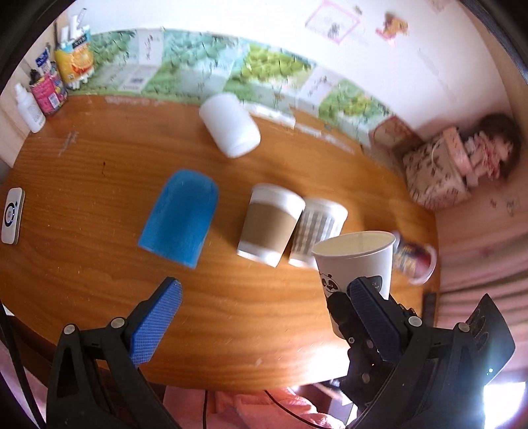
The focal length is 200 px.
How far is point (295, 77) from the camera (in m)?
0.334
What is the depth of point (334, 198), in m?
0.348
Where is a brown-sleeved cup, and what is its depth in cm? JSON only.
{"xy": [276, 209], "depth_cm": 22.8}
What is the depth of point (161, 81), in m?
0.288
